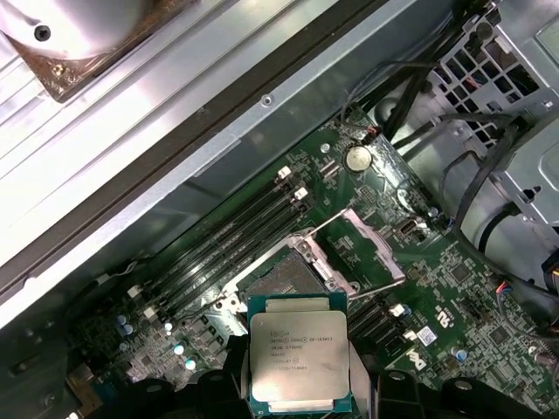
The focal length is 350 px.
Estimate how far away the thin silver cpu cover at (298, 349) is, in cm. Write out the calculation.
True span: about 3.6 cm
Opposite edges: (298, 311), (300, 399)
Apparent span = sqrt((300 - 298)^2 + (399 - 311)^2) = 88 px
Distance = focal length * true span / apparent span = 350 * 3.6 / 88 = 14.3 cm
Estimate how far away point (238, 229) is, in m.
0.276
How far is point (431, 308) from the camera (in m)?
0.275
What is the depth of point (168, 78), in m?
0.306
